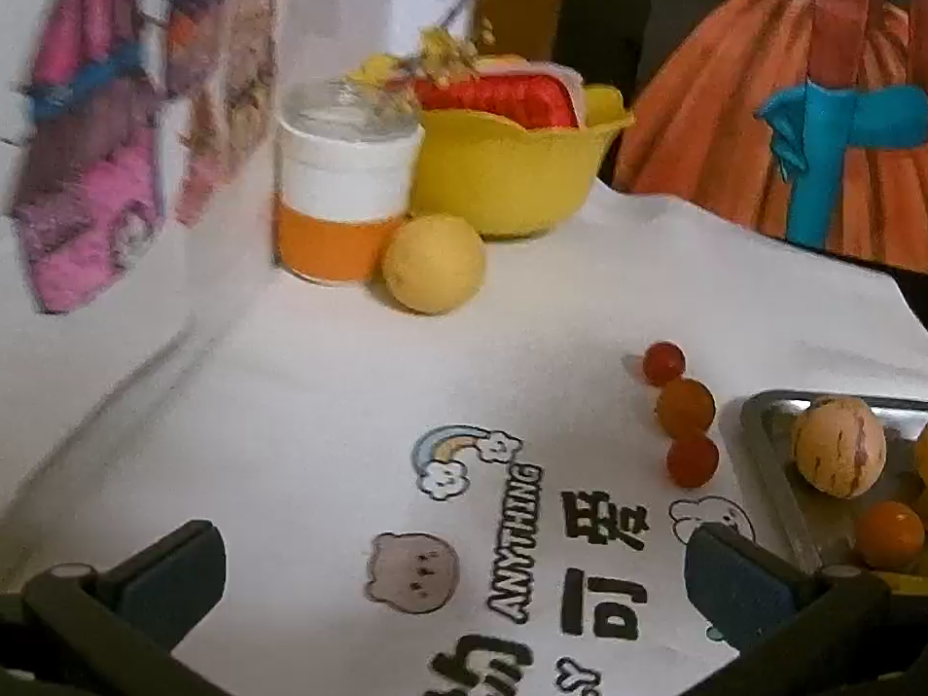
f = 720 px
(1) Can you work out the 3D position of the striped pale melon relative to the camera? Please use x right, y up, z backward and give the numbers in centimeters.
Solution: (18.0, -4.0, -30.3)
